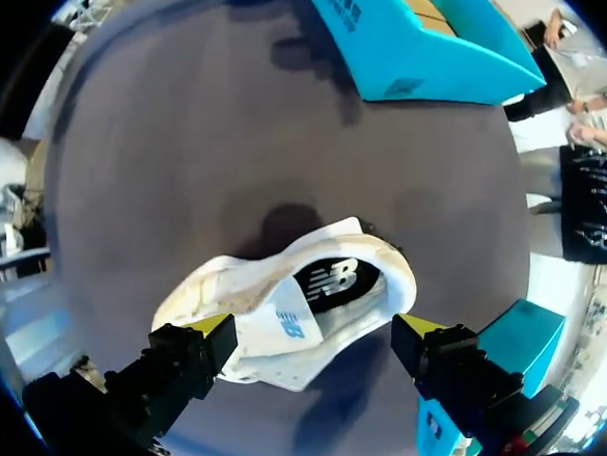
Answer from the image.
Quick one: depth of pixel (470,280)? approximately 26.0 centimetres
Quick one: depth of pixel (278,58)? approximately 22.4 centimetres
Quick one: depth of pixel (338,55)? approximately 22.8 centimetres
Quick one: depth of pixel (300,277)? approximately 20.1 centimetres
